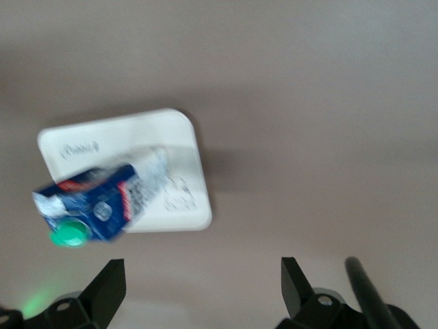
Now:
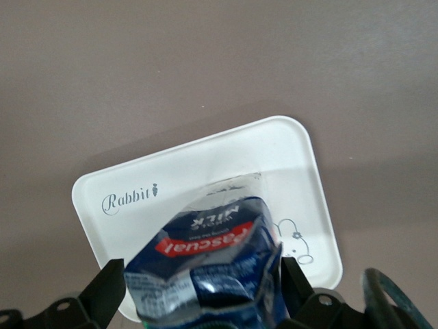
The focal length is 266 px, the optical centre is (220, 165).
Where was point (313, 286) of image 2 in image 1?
[195, 223]
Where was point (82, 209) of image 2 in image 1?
[46, 152]
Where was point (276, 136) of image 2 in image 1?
[173, 123]
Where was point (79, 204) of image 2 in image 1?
[44, 148]
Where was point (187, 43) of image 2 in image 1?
[118, 47]
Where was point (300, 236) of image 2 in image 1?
[187, 191]
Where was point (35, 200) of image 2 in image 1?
[14, 141]
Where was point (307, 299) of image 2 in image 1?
on the gripper
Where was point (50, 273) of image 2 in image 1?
[26, 192]
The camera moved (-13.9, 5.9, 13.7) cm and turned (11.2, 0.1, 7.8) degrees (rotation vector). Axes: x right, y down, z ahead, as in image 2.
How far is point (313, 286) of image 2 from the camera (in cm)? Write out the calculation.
In image 1: (195, 223)
Lens distortion: small
Without the rotation = (195, 223) rotated by (-11.2, -0.1, -7.8) degrees = (205, 284)
Disparity in x = 205 - 313 = -108 px
Pixels from centre = 205 - 220 = -15 px
Depth = (focal length × move right - pixels from centre × move ahead) / disparity = (266 × (-13.9) - (-15) × 13.7) / (-108) = (-3697.4 - (-205.5)) / (-108) = -3491.9 / (-108) = 32.3 cm
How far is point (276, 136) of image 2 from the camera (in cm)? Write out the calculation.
In image 1: (173, 123)
Lens distortion: small
Without the rotation = (173, 123) rotated by (-11.2, -0.1, -7.8) degrees = (171, 182)
Disparity in x = 171 - 276 = -105 px
Pixels from centre = 171 - 220 = -49 px
Depth = (focal length × move right - pixels from centre × move ahead) / disparity = (266 × (-13.9) - (-49) × 13.7) / (-105) = (-3697.4 - (-671.3)) / (-105) = -3026.1 / (-105) = 28.8 cm
